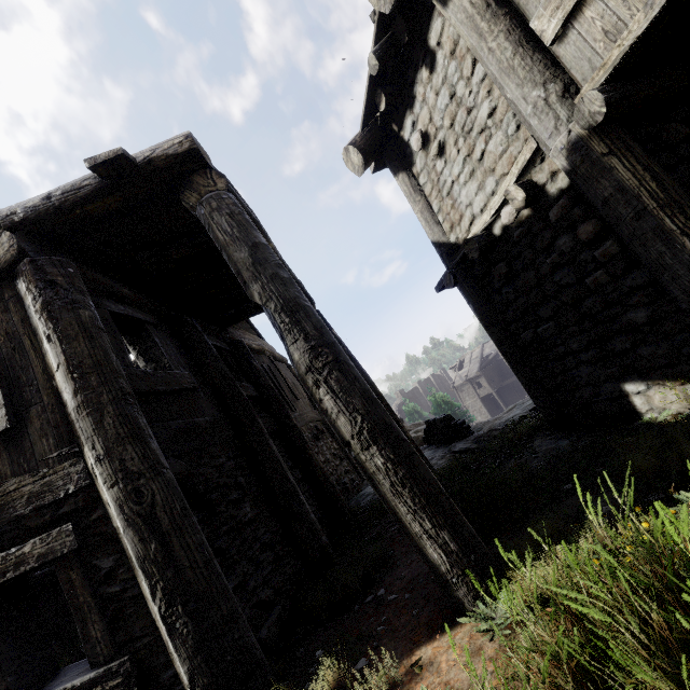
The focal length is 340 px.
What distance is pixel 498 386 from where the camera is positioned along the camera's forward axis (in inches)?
1801

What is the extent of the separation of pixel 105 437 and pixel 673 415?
5.54 m

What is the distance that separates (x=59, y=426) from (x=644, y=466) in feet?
16.4

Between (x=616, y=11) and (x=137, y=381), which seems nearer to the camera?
(x=616, y=11)

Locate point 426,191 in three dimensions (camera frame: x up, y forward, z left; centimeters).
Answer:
(267, 599, -141)

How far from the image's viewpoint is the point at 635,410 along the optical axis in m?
3.98

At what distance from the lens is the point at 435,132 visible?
17.3 ft

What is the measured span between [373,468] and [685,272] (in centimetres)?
312

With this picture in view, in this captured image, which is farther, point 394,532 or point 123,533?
point 394,532

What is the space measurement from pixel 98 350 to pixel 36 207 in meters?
1.78

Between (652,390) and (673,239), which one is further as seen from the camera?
(652,390)

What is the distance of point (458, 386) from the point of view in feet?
158

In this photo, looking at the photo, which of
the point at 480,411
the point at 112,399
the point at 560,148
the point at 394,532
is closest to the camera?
the point at 112,399

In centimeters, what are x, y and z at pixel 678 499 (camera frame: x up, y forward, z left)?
(-106, 237, -229)

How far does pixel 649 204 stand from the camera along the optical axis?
3033mm

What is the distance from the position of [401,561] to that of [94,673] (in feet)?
9.28

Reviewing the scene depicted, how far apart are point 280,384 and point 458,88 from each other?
780cm

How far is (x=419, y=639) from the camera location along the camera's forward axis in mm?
2459

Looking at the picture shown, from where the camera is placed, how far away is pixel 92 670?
2750 millimetres

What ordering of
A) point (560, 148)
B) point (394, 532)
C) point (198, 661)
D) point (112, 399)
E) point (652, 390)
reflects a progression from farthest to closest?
point (394, 532) > point (652, 390) > point (560, 148) > point (112, 399) > point (198, 661)

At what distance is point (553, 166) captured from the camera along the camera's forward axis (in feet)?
12.3

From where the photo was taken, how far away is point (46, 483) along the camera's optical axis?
10.1 feet

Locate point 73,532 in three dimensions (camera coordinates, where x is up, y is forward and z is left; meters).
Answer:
(-1.58, 2.91, 2.28)
